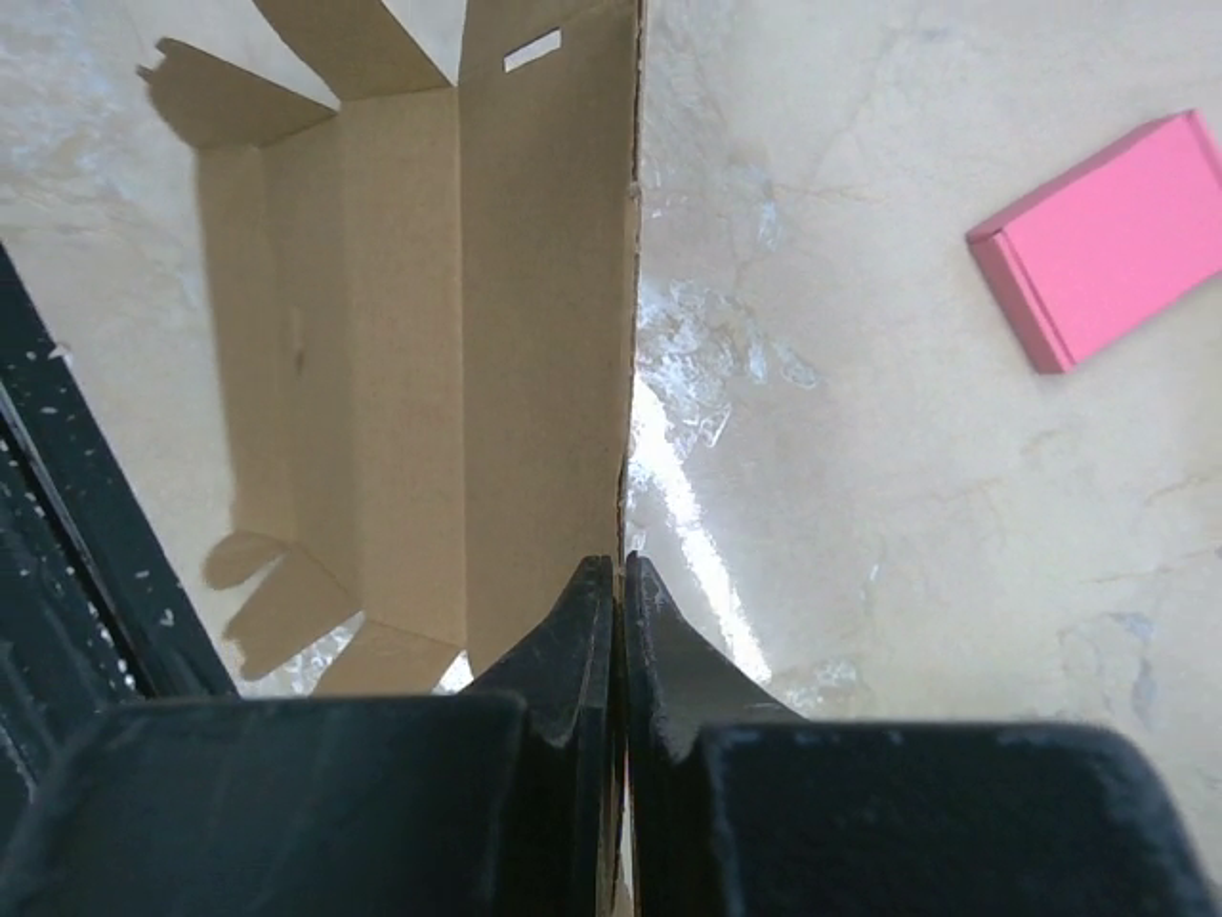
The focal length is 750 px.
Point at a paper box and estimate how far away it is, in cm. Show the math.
Position in the image: (1117, 237)
Edges: (1073, 170), (1158, 310)
Size in the image = sqrt((1158 - 1073)^2 + (310 - 170)^2) = 164 px
True size: about 8.5 cm
Distance = focal length * true size / size in the image = 750 * 8.5 / 164 = 38.9 cm
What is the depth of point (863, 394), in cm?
39.7
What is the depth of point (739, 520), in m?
0.395
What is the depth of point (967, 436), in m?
0.404
